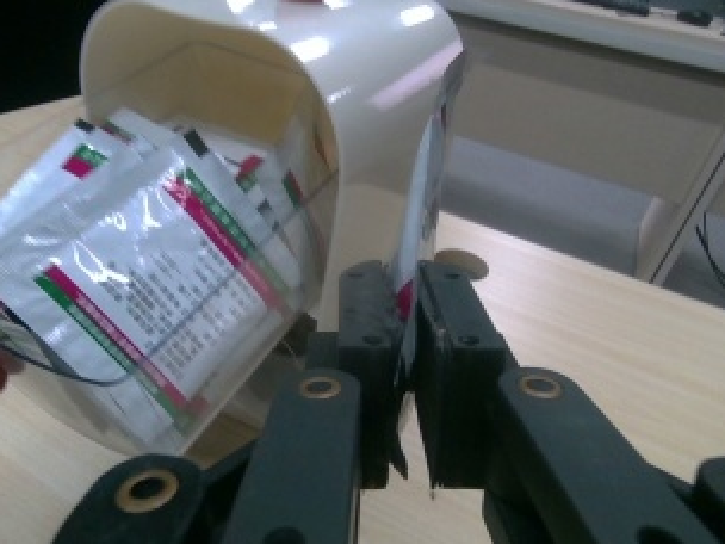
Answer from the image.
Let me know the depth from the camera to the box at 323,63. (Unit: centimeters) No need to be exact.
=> About 17 cm.
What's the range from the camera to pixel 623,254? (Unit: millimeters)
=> About 1685 mm.
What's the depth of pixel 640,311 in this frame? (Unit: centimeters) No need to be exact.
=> About 44 cm.
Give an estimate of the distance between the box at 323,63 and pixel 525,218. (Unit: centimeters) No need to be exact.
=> About 171 cm.
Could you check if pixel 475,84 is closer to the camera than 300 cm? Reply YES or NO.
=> YES.
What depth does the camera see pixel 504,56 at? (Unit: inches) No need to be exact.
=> About 54 in.
